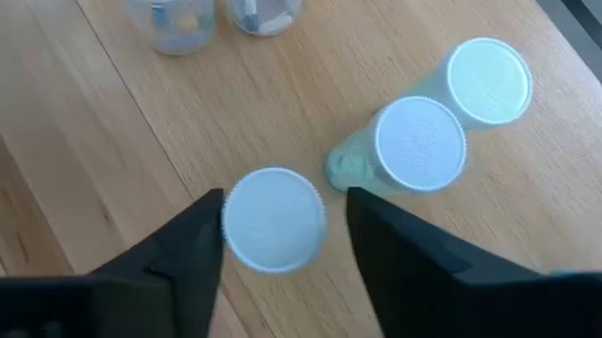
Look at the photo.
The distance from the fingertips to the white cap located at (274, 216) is 2 centimeters.
